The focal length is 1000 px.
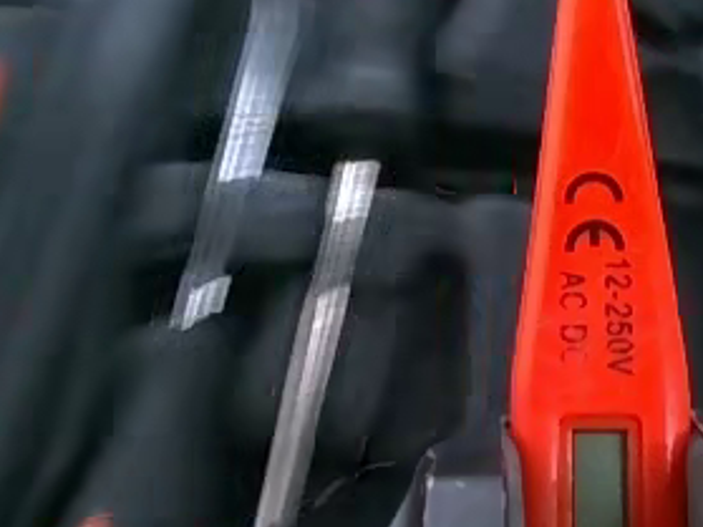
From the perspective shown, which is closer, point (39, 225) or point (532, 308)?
point (532, 308)

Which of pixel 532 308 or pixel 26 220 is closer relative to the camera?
pixel 532 308

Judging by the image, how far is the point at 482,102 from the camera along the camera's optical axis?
0.196 metres

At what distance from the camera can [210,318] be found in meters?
0.177

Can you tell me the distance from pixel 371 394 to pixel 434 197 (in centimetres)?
4.3

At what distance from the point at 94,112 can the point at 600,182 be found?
12.3 centimetres

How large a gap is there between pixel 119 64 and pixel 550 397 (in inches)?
5.37

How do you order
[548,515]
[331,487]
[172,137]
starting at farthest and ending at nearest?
[172,137]
[331,487]
[548,515]

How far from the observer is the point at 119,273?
17.8 centimetres

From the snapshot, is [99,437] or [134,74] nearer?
[99,437]

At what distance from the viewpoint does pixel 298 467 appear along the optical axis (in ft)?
0.533

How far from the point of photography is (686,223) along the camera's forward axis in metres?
0.190

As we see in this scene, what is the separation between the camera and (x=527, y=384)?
9.1 centimetres

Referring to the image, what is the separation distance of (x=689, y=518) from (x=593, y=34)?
48 millimetres

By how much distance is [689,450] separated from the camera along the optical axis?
8.7cm

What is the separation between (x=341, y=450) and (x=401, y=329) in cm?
2.3

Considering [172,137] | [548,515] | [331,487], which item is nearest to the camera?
[548,515]

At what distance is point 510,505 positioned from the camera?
7.8 centimetres

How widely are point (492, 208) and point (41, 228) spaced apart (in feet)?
0.253

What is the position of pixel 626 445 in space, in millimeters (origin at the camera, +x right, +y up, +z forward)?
(25, -16, 87)

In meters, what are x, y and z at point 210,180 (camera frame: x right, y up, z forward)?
(-0.025, 0.015, 0.194)

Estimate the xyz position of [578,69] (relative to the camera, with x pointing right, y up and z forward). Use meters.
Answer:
(0.022, 0.019, 0.099)

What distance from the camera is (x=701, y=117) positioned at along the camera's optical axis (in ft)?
0.632
